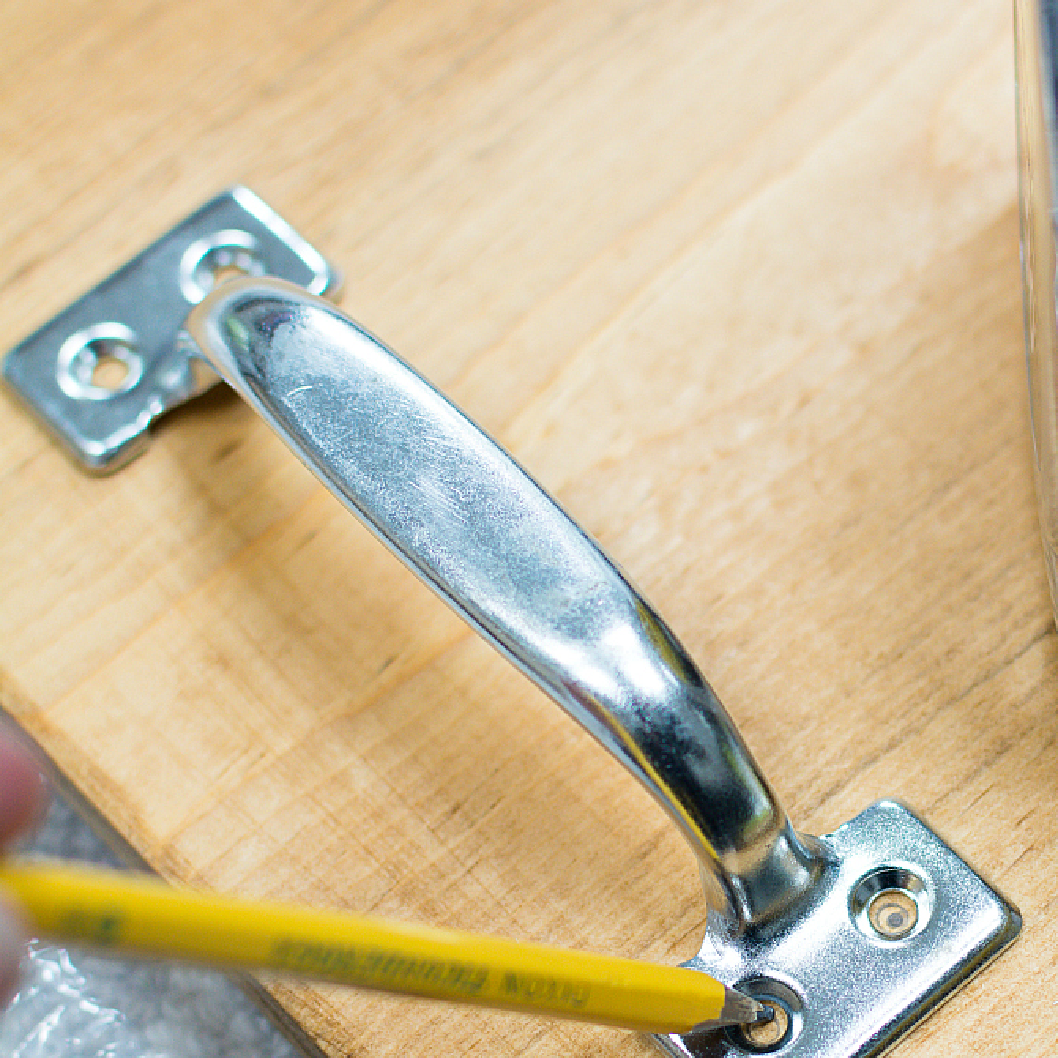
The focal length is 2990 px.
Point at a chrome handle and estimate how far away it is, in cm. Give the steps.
Location: (510, 577)
Endpoints: (232, 286), (811, 886)
Apparent size = sqrt((811 - 232)**2 + (886 - 286)**2) = 834 px
True size ~ 9.3 cm
Depth = focal length * true size / apparent size = 2990 * 9.3 / 834 = 33.3 cm
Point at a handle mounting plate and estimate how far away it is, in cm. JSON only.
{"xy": [845, 972], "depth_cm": 34.5}
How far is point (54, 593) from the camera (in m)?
0.386
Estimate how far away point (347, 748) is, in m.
0.370
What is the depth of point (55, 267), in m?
0.411
